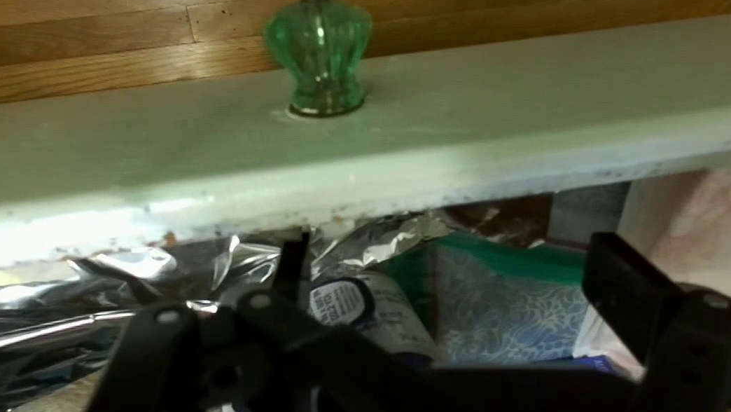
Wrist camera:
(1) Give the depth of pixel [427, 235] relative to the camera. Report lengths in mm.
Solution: Looks like 241 millimeters.
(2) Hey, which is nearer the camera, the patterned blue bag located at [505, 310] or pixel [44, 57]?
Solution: The patterned blue bag located at [505, 310], I think.
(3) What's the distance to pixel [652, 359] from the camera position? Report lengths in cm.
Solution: Looks like 9.2 centimeters.
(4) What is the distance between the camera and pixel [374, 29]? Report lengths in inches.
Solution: 35.9 inches, roughly.
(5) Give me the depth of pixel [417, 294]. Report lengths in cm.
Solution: That's 26.2 centimeters.
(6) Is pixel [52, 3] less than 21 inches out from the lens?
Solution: nope
